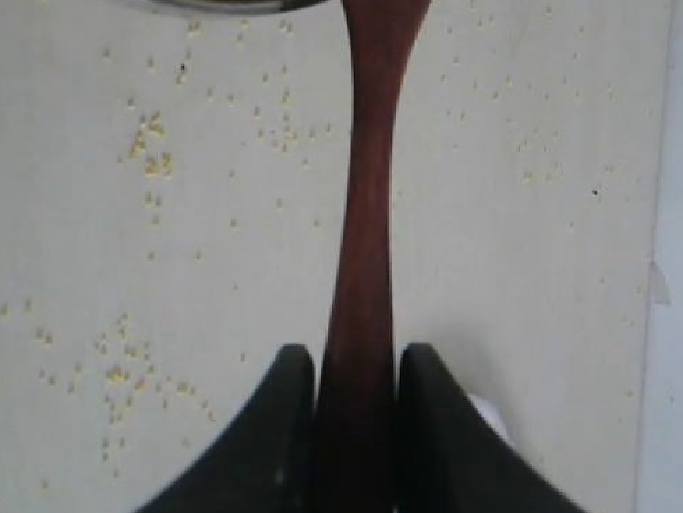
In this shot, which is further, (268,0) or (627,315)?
(627,315)

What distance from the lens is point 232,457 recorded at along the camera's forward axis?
82 mm

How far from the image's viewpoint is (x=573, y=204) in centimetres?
31.0

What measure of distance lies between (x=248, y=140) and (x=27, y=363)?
91 mm

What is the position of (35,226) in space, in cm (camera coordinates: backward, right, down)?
(-19.1, -8.3, -0.8)

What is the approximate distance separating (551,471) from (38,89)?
0.924 feet

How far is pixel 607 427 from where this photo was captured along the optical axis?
35.8 cm

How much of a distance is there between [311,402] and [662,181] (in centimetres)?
29.7

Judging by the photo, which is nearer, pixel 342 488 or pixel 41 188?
pixel 342 488

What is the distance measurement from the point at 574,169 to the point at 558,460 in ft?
0.468

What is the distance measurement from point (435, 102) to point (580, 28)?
8.5cm

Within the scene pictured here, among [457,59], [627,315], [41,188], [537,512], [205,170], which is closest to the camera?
[537,512]

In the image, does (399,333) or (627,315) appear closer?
(399,333)

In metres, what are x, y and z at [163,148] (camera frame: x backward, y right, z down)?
(-0.205, -0.053, -0.032)

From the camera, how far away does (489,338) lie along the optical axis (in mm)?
298

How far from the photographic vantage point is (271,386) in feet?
0.330

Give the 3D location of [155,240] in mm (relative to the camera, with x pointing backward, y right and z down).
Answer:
(-210, -56, -5)

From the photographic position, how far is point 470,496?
2.95 inches

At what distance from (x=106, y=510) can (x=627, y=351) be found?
258mm

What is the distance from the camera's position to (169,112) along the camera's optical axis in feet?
0.667

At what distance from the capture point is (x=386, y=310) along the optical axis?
0.337 ft

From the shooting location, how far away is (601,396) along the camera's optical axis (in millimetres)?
351

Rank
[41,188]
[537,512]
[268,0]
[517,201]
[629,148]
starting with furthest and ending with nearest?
[629,148] → [517,201] → [41,188] → [268,0] → [537,512]
